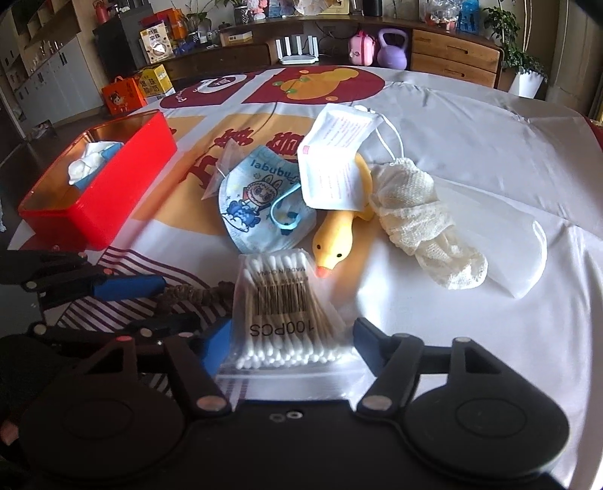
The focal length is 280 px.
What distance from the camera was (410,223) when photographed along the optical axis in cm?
16.8

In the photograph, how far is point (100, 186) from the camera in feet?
0.724

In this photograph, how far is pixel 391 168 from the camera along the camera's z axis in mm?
191

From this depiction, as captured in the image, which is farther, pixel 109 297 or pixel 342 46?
pixel 342 46

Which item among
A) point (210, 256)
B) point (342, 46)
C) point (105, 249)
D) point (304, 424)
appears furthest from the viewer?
point (342, 46)

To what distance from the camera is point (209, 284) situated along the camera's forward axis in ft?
0.670

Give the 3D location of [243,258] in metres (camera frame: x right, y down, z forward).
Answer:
(-0.031, 0.001, 0.167)

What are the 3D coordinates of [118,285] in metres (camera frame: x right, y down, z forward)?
(-0.119, 0.019, 0.161)

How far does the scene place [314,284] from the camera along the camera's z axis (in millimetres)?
154

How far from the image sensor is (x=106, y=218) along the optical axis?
0.236 meters

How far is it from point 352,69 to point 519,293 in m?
0.504

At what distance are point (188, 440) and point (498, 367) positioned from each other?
0.279ft

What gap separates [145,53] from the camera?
1.555 meters

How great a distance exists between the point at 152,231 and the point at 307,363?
19.3cm

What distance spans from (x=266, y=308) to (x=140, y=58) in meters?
2.515

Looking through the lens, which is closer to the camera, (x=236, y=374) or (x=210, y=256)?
(x=236, y=374)

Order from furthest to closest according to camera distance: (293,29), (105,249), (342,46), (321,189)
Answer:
(342,46) → (293,29) → (105,249) → (321,189)

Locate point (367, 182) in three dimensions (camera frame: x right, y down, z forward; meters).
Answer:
(0.056, -0.058, 0.209)

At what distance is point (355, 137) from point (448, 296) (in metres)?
0.134

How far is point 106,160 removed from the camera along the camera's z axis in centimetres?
28.0

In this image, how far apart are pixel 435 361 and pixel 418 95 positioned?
0.438 meters

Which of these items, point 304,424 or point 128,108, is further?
point 128,108

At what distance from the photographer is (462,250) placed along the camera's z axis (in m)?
0.168
